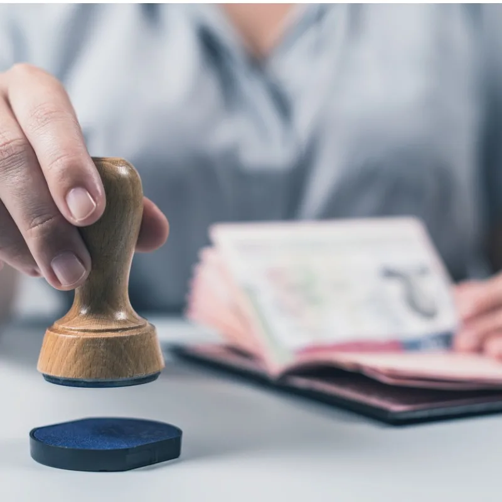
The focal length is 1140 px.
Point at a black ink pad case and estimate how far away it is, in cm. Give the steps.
Location: (105, 444)
Edges: (29, 445), (180, 442)
Size in the image = √((180 − 29)² + (445 − 442)²) = 151 px
True size ≈ 5.4 cm
Depth = focal length × true size / size in the image = 1140 × 5.4 / 151 = 40.8 cm
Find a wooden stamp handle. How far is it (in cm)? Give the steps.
Location: (110, 253)
Edges: (96, 331), (125, 160)
Size in the image = √((125 − 96)² + (331 − 160)²) = 173 px
True size ≈ 6.2 cm
Depth = focal length × true size / size in the image = 1140 × 6.2 / 173 = 40.9 cm
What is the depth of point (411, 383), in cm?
49.0
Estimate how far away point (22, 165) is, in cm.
41.2
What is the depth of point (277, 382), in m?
0.538
